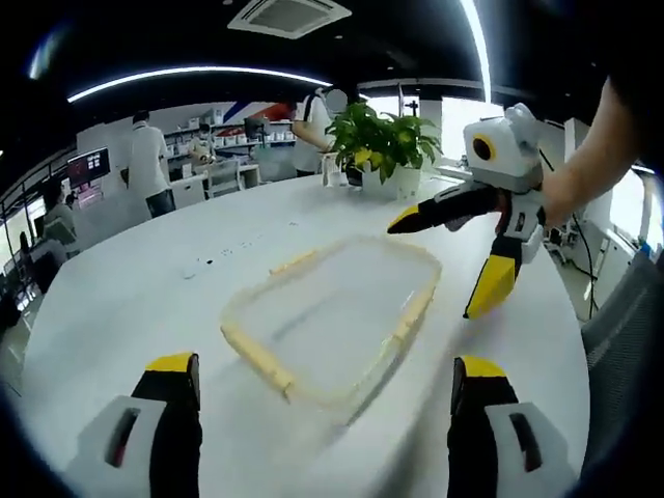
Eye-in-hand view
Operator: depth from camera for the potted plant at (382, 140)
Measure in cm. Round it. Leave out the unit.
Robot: 57
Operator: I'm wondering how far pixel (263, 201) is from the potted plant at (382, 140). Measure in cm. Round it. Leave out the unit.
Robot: 43
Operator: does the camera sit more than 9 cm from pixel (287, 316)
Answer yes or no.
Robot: Yes.
